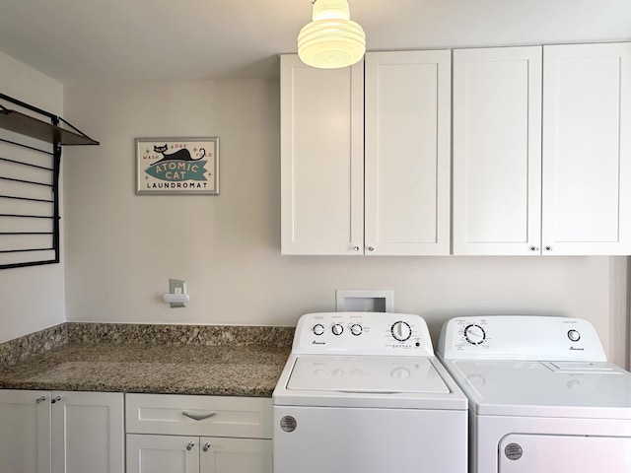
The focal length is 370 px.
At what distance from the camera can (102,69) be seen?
1.89 meters

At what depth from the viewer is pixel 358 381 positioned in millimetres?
1428

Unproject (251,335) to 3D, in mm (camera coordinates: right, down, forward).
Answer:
(-347, 540, 2025)

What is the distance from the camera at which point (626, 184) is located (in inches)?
64.0

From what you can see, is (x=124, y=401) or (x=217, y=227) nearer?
(x=124, y=401)

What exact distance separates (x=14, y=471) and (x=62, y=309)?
80 cm

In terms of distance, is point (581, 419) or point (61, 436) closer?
point (581, 419)

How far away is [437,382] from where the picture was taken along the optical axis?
1418 millimetres

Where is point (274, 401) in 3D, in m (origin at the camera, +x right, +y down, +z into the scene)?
(-0.15, 0.59, 1.32)

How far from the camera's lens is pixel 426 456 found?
1.28 metres

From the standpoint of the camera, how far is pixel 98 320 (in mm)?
2098

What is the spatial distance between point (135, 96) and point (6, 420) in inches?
64.9

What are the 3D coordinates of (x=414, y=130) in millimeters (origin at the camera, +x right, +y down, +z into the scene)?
(451, -482, 1690)

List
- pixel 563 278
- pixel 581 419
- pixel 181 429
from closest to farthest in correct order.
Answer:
pixel 581 419, pixel 181 429, pixel 563 278

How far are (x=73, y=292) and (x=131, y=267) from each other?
1.21 feet

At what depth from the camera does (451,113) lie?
5.51 ft

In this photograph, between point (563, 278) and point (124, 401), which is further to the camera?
point (563, 278)

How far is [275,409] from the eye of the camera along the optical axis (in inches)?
51.8

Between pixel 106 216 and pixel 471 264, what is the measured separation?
2.02 m

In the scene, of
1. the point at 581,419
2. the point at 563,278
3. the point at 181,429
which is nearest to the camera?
the point at 581,419

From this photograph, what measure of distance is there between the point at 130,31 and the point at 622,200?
2221mm

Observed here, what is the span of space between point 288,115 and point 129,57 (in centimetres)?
82

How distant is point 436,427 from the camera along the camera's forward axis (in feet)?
4.19
